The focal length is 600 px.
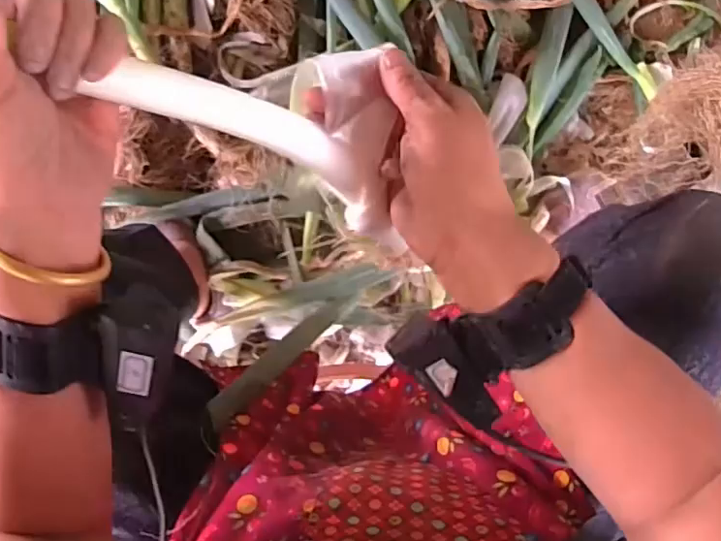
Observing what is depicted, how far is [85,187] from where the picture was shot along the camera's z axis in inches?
9.06

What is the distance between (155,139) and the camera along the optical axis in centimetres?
75.0

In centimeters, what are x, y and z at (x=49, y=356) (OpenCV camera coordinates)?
(-13.6, 4.2, 23.7)

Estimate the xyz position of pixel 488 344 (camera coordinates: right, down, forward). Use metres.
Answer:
(0.067, 0.040, 0.305)

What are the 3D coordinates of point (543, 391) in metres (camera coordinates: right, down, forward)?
(0.093, 0.063, 0.289)

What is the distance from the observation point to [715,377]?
38.1 centimetres

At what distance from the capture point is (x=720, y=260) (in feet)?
1.240

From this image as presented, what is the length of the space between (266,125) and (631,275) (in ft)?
1.027

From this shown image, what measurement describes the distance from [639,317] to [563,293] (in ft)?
0.588

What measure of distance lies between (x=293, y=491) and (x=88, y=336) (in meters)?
0.195

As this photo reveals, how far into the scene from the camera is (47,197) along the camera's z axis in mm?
213

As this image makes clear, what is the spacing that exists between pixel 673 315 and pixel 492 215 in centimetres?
20.8

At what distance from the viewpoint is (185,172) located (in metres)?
0.776

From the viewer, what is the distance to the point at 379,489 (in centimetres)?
37.8

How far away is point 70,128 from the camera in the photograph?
8.67 inches

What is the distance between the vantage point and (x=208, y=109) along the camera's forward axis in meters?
0.258
